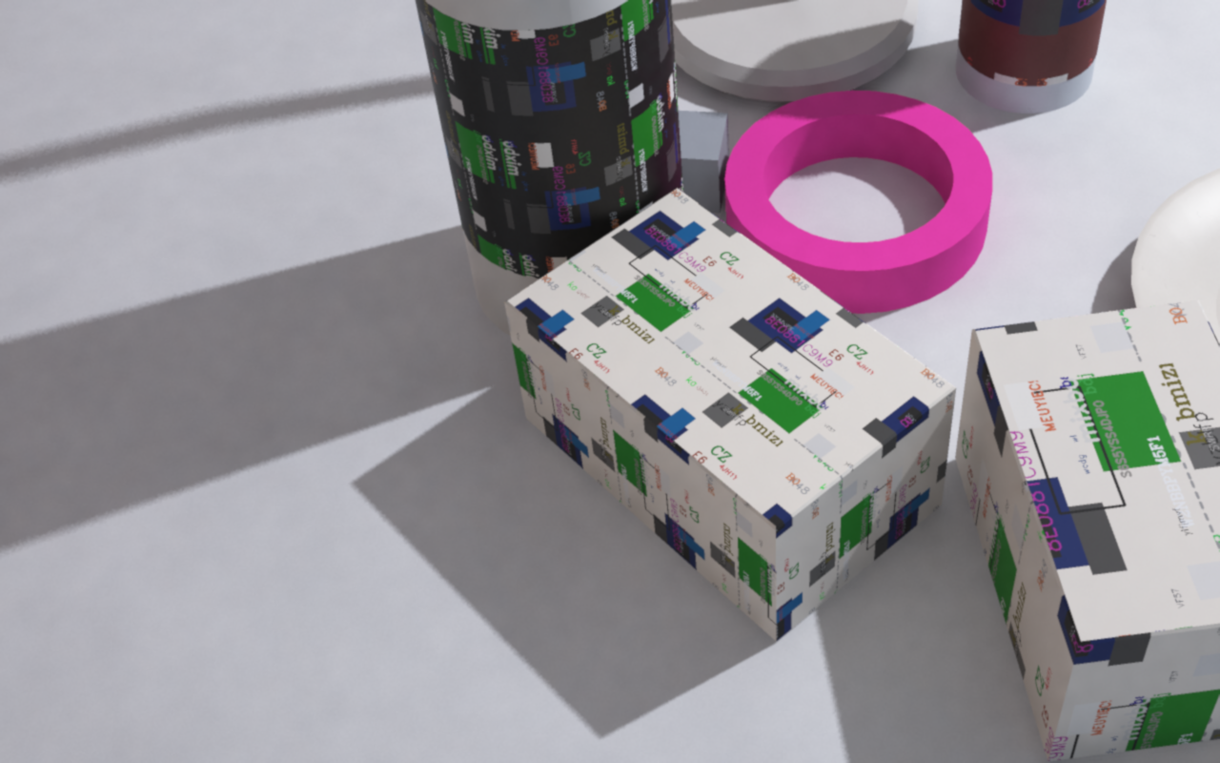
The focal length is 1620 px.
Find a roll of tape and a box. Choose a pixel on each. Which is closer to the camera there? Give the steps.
Roll of tape: pixel (875, 137), depth ≈ 68.7 cm
Box: pixel (1103, 519), depth ≈ 48.2 cm
Depths: 48.2 < 68.7
Closer: box
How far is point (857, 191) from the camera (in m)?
0.684
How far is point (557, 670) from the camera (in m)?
0.545
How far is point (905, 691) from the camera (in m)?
0.529
